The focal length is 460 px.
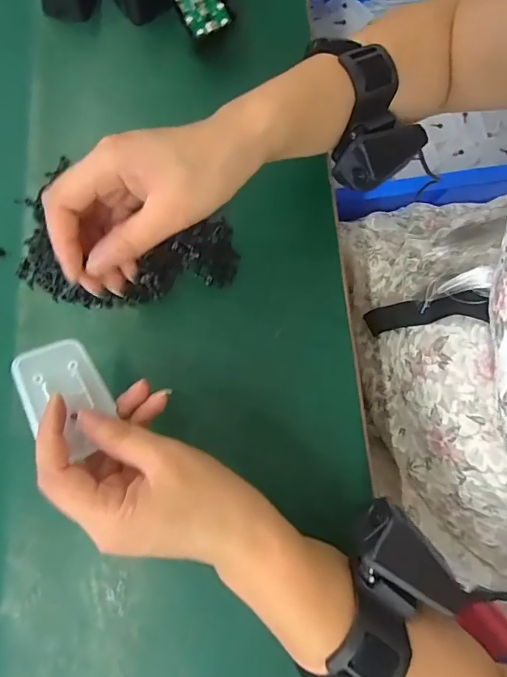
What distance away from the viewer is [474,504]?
0.382 metres

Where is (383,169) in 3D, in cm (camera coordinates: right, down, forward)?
(8.1, -10.7, 28.1)

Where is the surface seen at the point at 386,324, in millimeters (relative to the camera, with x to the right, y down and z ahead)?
(119, -16, 421)

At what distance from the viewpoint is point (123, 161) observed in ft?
0.709

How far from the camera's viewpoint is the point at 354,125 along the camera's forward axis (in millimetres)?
286

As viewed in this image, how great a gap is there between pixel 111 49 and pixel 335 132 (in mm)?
232

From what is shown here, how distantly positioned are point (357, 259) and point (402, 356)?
0.113 metres

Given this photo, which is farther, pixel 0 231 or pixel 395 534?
pixel 0 231

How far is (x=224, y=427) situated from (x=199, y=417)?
19 millimetres

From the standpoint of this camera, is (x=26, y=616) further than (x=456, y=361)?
No

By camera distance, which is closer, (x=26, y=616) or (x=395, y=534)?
(x=395, y=534)

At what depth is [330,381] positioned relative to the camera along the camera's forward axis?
33.4 cm

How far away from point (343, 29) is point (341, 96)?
1.573 ft

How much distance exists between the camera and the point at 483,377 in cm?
34.4

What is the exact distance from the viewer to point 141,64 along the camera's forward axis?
1.191ft

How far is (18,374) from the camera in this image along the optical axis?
0.256 m

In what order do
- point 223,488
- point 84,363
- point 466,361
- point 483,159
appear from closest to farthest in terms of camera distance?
point 223,488 < point 84,363 < point 466,361 < point 483,159

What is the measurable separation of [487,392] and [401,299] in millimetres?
108

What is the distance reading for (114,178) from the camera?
21.9 centimetres

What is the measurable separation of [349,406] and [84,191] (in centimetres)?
22.2

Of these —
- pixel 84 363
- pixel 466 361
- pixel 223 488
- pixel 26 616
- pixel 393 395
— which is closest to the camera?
pixel 223 488

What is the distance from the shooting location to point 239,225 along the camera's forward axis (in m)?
0.343

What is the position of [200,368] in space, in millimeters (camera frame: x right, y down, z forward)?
(-39, 19, 330)
